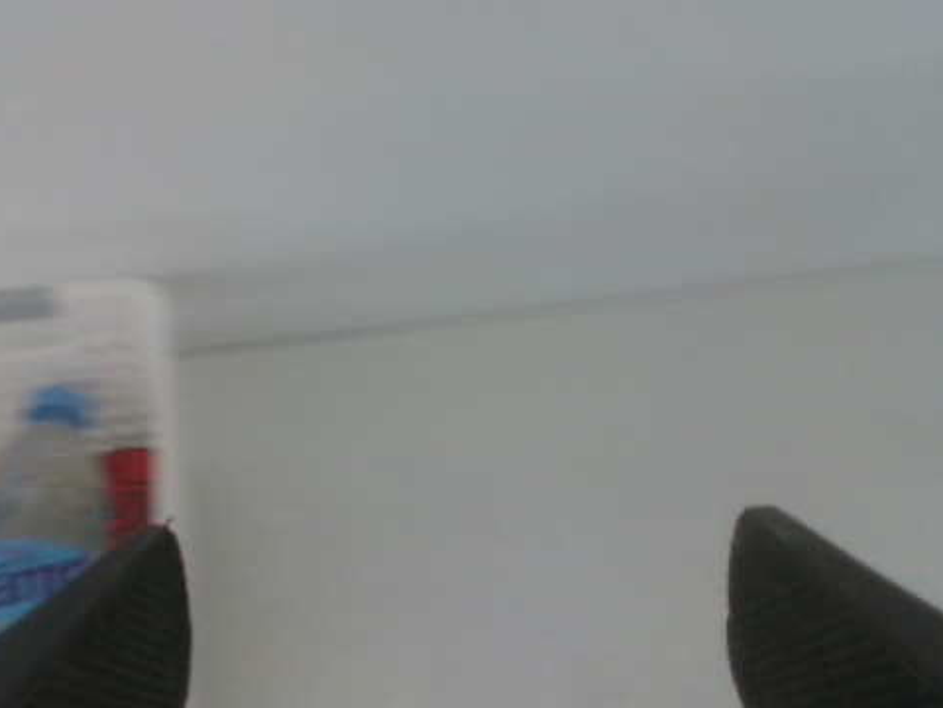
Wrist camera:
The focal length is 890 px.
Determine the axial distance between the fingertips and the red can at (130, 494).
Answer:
35 cm
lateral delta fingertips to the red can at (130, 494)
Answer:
18 cm left
